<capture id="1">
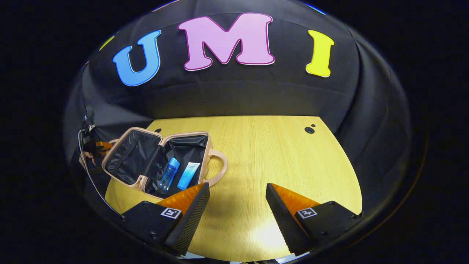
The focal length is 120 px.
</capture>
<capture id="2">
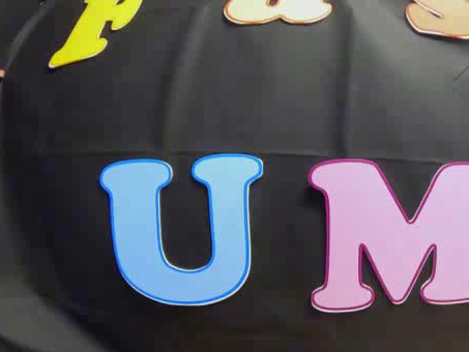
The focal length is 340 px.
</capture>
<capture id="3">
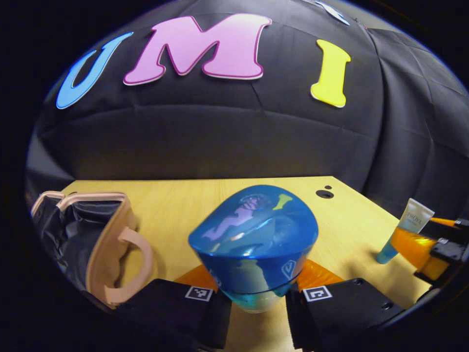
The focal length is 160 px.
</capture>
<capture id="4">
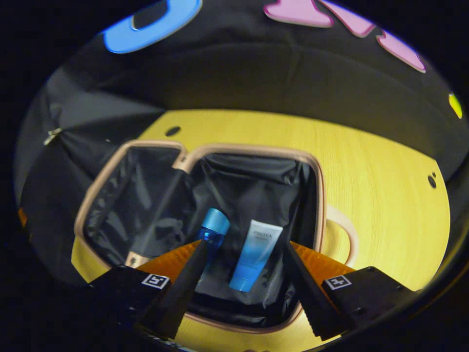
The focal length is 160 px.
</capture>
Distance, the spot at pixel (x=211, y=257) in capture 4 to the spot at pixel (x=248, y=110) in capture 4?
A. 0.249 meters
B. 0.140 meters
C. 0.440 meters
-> C. 0.440 meters
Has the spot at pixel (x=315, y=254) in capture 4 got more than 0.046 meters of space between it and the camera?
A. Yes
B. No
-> A. Yes
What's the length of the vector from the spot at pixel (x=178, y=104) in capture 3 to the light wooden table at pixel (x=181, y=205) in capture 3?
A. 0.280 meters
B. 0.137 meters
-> A. 0.280 meters
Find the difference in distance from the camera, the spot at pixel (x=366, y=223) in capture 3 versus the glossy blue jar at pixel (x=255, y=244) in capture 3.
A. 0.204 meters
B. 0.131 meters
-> A. 0.204 meters
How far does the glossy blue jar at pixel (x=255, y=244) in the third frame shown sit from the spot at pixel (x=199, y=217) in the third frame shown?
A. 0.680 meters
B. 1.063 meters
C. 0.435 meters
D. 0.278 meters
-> D. 0.278 meters
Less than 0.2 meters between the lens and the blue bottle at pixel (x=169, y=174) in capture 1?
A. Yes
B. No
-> B. No
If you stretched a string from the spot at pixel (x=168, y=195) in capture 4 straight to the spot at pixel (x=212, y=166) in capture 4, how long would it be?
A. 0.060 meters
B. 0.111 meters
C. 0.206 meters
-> B. 0.111 meters
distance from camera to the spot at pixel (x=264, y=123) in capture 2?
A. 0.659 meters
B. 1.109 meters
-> A. 0.659 meters
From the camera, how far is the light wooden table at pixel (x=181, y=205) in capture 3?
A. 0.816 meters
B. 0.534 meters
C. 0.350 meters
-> C. 0.350 meters
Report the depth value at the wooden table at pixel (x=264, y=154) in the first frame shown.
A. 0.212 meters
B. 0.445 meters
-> B. 0.445 meters
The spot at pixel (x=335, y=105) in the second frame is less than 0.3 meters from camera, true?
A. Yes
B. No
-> B. No
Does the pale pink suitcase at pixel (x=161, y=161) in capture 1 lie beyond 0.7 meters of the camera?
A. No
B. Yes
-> A. No
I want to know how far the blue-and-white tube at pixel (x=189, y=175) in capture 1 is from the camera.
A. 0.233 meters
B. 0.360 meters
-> B. 0.360 meters
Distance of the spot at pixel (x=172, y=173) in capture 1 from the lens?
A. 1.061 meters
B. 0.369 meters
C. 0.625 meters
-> B. 0.369 meters
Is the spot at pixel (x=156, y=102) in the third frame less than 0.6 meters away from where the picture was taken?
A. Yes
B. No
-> A. Yes
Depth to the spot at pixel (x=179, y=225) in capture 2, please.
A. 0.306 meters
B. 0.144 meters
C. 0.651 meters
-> C. 0.651 meters
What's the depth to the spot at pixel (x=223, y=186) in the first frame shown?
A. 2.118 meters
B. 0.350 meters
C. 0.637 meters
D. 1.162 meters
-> B. 0.350 meters
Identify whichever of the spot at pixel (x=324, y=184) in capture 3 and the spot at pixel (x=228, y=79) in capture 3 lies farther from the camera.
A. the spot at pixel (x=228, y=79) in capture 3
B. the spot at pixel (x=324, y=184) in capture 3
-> B. the spot at pixel (x=324, y=184) in capture 3
